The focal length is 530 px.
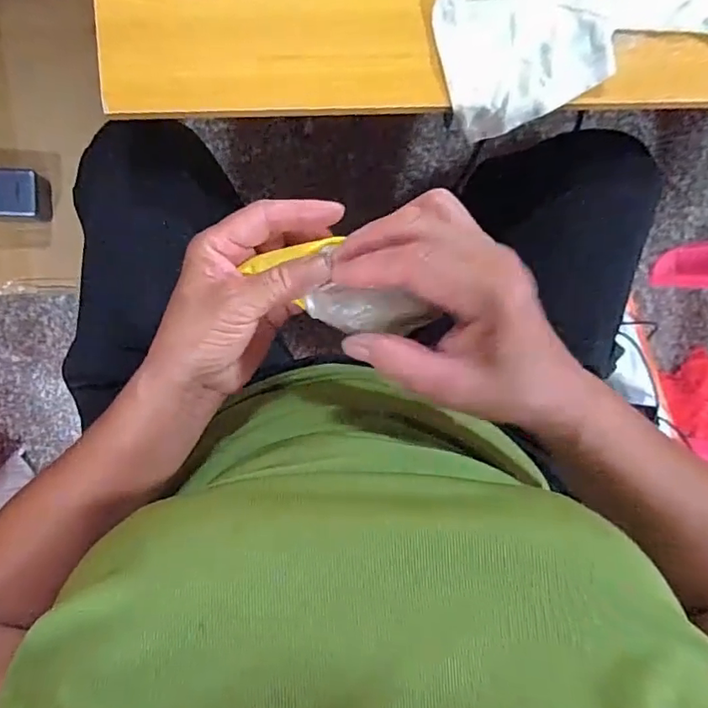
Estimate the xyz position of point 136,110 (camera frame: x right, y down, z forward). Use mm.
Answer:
(-149, -163, 341)

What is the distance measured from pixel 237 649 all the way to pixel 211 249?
0.199m

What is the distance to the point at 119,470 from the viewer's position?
0.926ft

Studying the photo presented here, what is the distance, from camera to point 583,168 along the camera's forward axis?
0.515m

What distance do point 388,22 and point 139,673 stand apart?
39.7 centimetres

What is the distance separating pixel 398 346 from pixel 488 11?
0.248 metres

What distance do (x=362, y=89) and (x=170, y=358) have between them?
0.236 metres

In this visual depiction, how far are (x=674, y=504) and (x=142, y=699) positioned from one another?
0.905 ft

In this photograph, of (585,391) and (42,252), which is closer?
(585,391)

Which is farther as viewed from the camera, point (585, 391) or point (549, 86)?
point (549, 86)

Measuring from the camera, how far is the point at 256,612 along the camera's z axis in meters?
0.185

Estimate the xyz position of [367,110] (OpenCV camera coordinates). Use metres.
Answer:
(0.004, -0.170, 0.385)

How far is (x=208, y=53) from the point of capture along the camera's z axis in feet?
1.163

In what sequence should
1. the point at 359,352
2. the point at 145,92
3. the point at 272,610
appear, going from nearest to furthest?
the point at 272,610 < the point at 359,352 < the point at 145,92

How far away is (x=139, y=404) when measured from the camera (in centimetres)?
27.9

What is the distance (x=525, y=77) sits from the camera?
0.380m

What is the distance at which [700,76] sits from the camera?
0.406 metres

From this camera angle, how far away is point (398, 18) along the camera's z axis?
36.8cm

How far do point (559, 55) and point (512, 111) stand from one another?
0.139 ft

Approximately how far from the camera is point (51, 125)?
62.5 centimetres

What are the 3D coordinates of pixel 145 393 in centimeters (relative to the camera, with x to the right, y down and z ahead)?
(-11.8, 2.2, 27.9)

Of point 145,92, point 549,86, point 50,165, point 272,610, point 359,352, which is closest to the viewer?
point 272,610

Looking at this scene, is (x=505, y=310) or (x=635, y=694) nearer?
(x=635, y=694)
